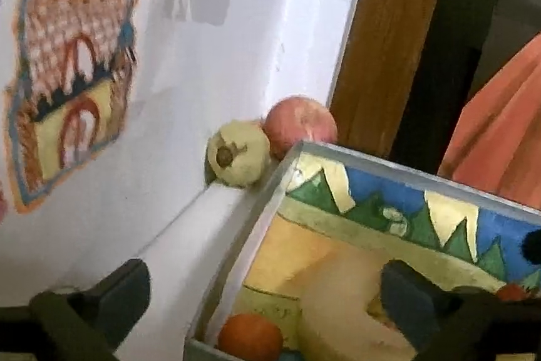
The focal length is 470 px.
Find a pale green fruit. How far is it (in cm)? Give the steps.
Position in the image: (238, 152)
Edge pixels: (236, 187), (241, 120)
Size in the image = sqrt((241 - 236)^2 + (187 - 120)^2) = 67 px
Real size: about 5.4 cm
Depth = focal length * real size / size in the image = 470 * 5.4 / 67 = 37.9 cm
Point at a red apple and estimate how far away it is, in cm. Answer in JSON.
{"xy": [299, 123], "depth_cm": 41.7}
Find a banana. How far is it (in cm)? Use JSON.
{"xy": [342, 316], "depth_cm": 20.1}
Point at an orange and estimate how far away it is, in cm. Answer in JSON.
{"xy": [252, 336], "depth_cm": 20.8}
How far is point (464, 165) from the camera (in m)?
0.692
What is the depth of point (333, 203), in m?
0.383
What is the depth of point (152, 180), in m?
0.286
